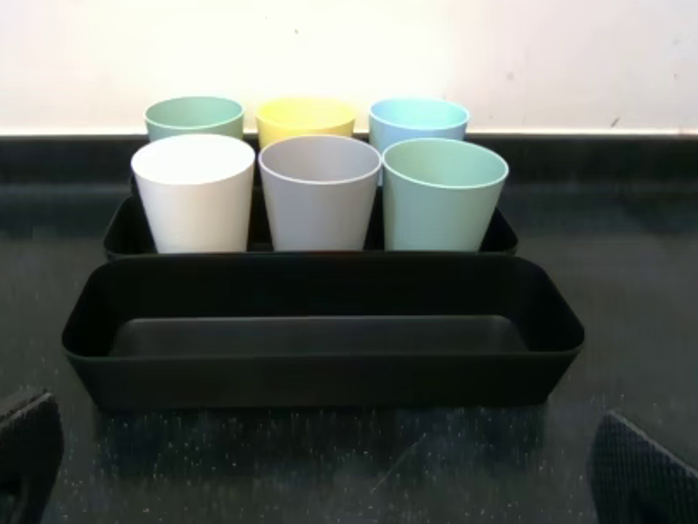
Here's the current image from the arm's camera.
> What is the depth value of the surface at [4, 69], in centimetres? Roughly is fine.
44
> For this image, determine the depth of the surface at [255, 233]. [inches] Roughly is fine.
15
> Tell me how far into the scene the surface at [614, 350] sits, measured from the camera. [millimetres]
345
